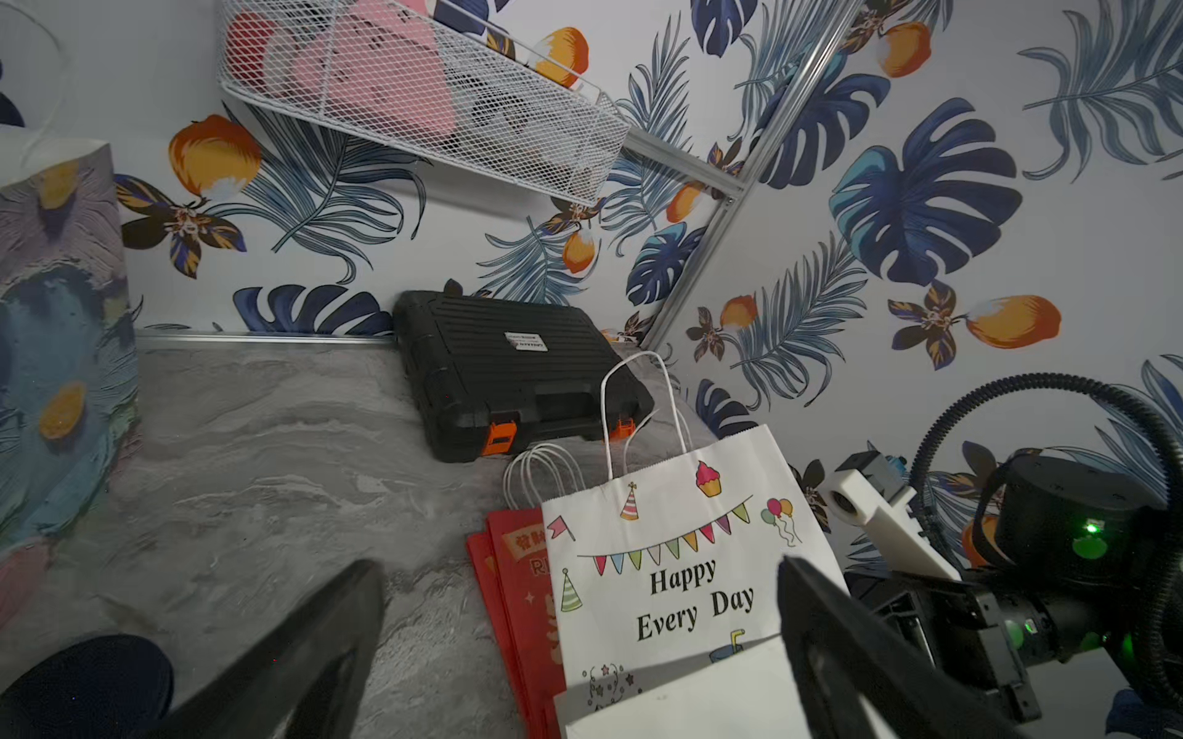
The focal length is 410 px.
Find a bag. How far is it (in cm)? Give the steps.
Position in the image: (667, 545)
Endpoints: (555, 596), (802, 493)
Size in the image = √((802 − 555)² + (596 − 493)²) = 268 px
True size ≈ 19.6 cm
Depth = focal length × true size / size in the image = 410 × 19.6 / 268 = 30.0 cm
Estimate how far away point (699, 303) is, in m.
0.97
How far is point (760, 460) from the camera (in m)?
0.32
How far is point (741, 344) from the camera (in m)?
0.89
